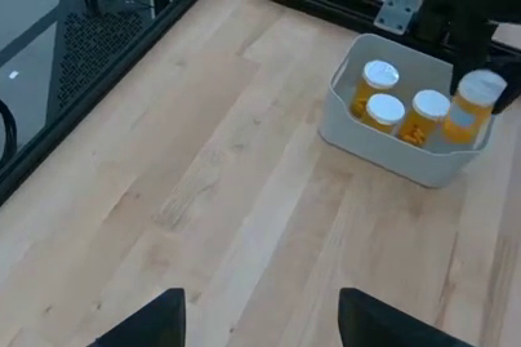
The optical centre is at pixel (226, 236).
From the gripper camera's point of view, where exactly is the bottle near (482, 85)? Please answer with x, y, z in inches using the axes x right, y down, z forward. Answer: 10.3, -6.0, 16.6
